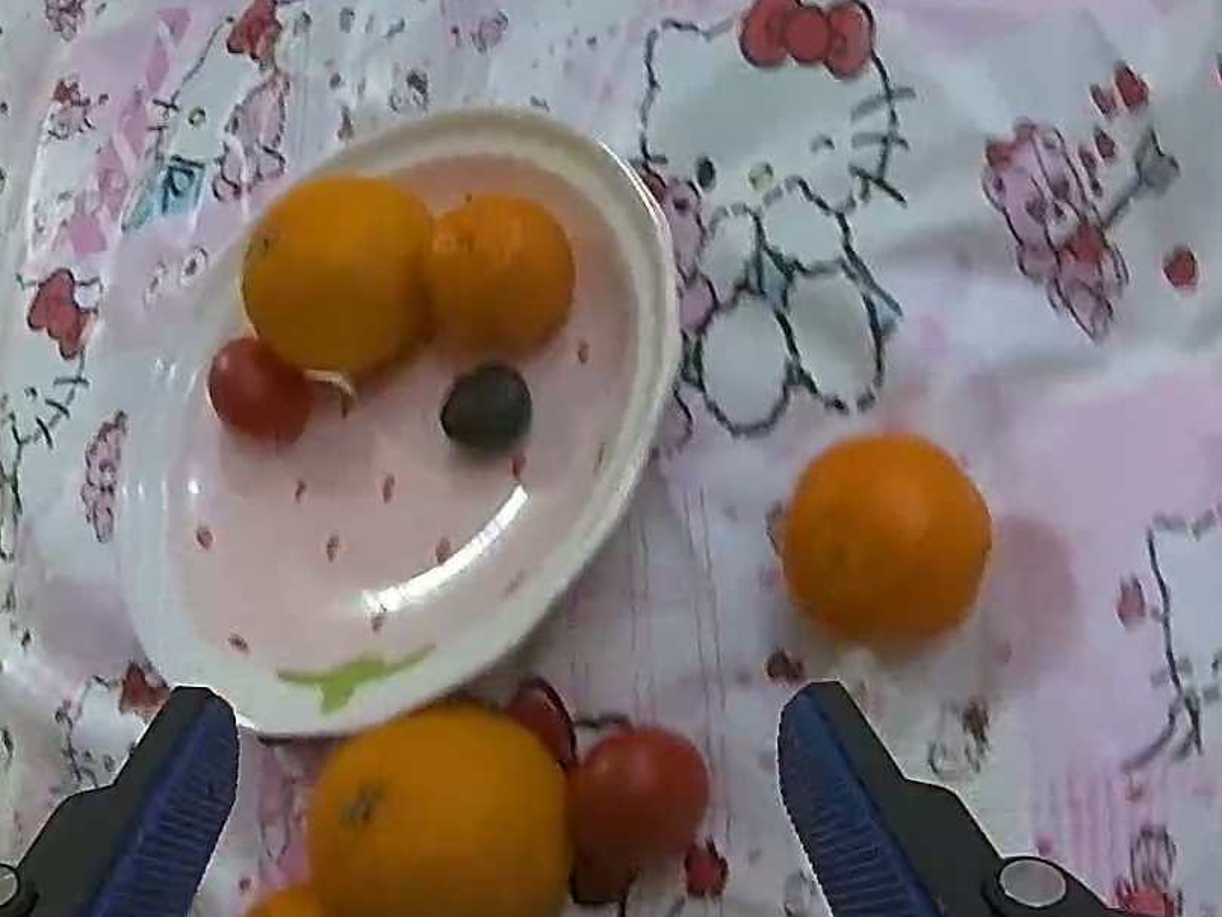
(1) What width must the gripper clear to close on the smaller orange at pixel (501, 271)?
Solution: Looks like 4.0cm.
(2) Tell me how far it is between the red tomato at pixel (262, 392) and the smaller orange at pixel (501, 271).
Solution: Approximately 9.2cm.
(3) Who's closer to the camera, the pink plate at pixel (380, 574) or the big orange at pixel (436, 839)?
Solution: The big orange is closer to the camera.
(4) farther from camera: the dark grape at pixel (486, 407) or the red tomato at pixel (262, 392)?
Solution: That's the red tomato.
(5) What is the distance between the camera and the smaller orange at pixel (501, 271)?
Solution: 24.2cm.
